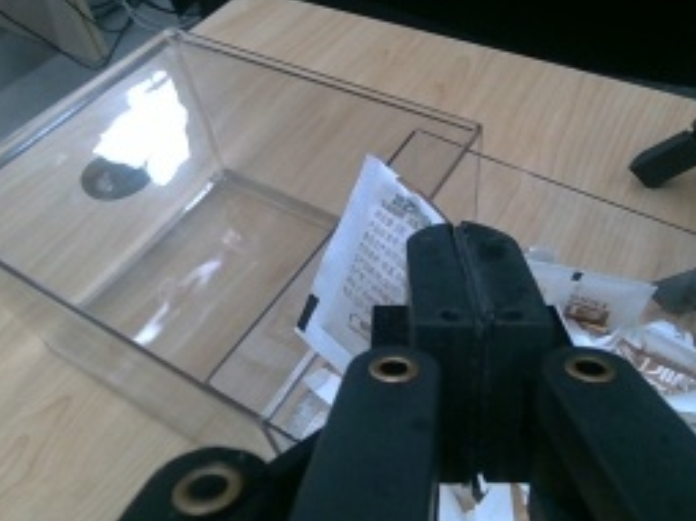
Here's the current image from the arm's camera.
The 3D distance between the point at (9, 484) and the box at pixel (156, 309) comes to 0.107 m.
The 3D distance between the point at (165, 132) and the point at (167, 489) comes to 0.326 m.
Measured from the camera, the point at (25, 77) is 1.598 m away.
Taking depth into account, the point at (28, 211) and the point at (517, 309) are 0.287 m apart.
